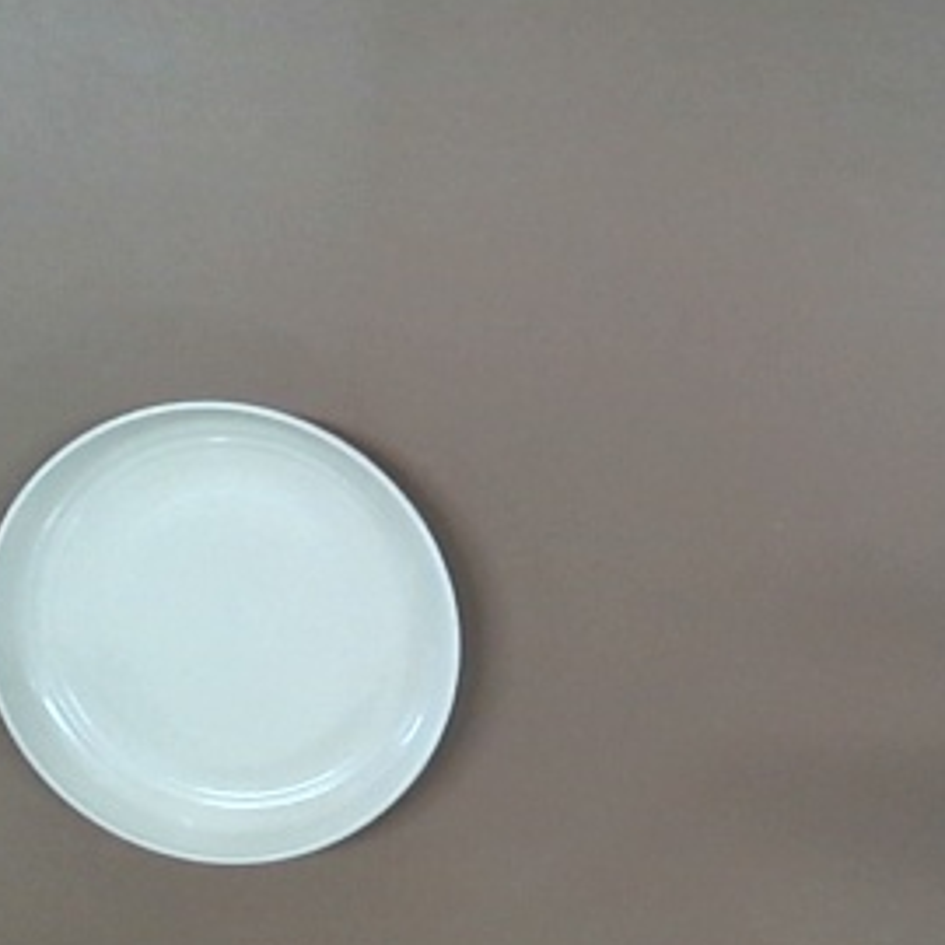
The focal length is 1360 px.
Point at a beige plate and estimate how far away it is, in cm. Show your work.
Location: (222, 631)
Edges: (220, 404), (220, 862)
Apparent span = 862 − 404 = 458 px
Actual span ≈ 20.0 cm
Depth = focal length × actual span / apparent span = 1360 × 20.0 / 458 = 59.4 cm
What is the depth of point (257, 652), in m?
0.581
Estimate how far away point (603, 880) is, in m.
0.608
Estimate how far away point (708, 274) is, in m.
0.549
